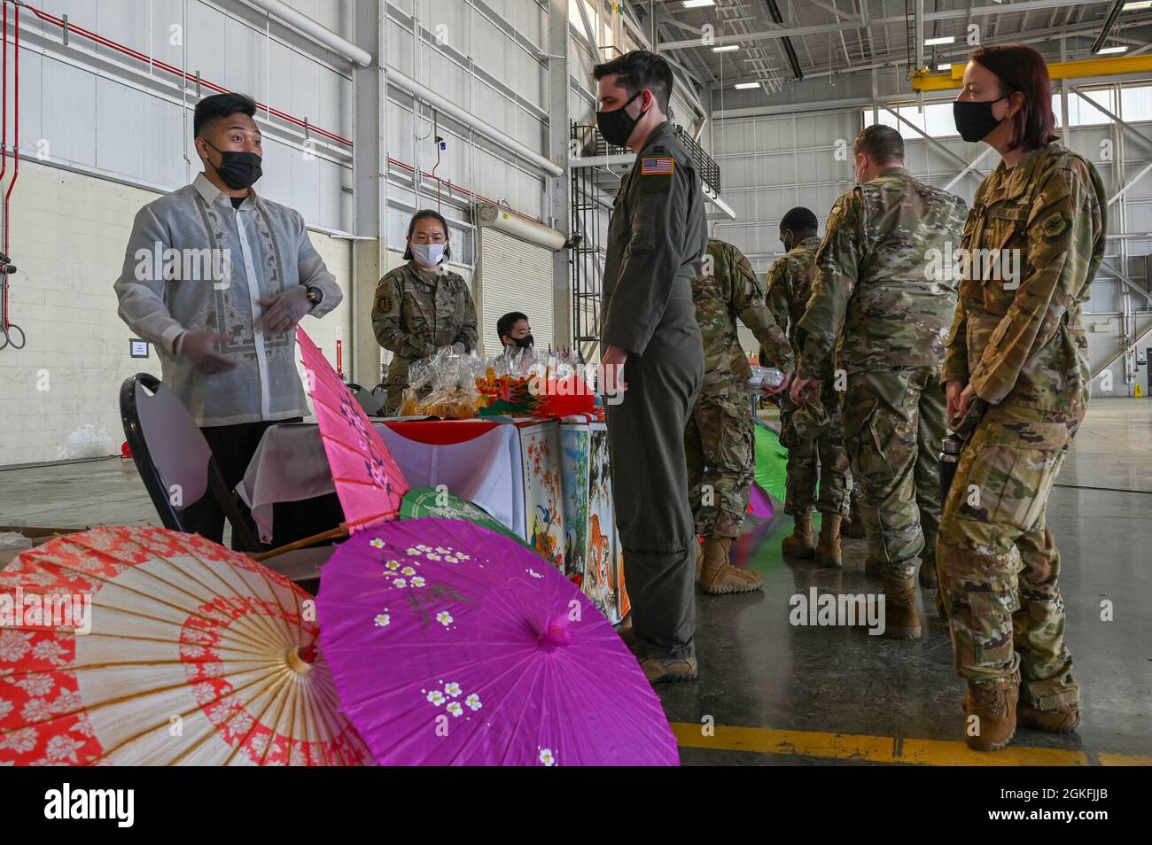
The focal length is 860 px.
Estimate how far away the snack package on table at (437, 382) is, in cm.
321.9
